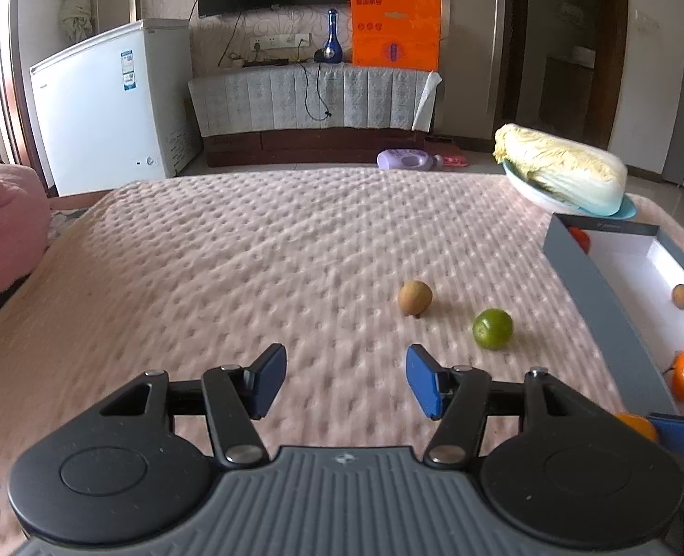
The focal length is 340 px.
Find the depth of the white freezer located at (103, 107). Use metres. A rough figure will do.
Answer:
about 1.22 m
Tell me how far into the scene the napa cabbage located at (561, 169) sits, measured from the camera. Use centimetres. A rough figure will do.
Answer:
about 35 cm
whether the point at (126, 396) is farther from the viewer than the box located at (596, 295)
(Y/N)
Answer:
N
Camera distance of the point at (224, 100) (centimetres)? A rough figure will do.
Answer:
about 147 cm
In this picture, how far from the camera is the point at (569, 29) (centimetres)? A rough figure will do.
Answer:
about 213 cm
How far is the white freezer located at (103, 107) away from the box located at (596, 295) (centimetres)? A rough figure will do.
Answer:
about 188 cm
